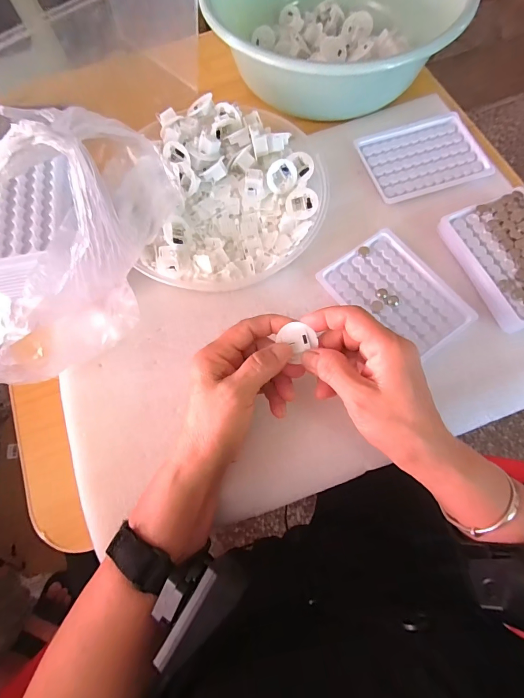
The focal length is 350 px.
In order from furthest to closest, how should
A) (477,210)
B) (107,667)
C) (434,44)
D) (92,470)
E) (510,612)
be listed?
(434,44), (477,210), (92,470), (107,667), (510,612)

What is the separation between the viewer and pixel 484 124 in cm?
143.1

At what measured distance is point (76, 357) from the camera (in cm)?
33.0

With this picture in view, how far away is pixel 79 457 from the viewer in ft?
0.983

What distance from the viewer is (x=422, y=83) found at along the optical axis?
442 millimetres

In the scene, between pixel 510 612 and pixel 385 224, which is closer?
pixel 510 612

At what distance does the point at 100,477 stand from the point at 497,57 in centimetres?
213.8

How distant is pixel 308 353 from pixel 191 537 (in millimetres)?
163

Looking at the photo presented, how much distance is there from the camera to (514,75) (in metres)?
1.497

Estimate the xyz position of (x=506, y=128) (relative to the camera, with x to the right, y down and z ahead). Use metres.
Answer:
(0.964, -0.871, 1.386)

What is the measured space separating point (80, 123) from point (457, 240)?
1.102 ft

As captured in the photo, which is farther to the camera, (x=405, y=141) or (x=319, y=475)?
(x=405, y=141)

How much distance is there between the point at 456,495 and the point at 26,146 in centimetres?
31.0

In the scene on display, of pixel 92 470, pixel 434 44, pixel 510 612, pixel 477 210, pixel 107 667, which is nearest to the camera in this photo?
pixel 510 612

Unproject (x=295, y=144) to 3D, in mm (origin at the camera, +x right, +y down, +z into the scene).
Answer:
(36, -221, 380)

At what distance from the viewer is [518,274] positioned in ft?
1.078

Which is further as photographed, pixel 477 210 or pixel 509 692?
pixel 477 210

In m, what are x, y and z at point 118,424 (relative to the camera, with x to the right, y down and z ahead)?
(-0.128, 0.067, 0.314)

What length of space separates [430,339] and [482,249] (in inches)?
4.14

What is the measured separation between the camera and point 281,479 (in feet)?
1.013

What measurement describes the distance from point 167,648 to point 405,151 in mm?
510

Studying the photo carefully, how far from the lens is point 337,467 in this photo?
30.3 centimetres

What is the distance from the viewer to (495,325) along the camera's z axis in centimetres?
32.8
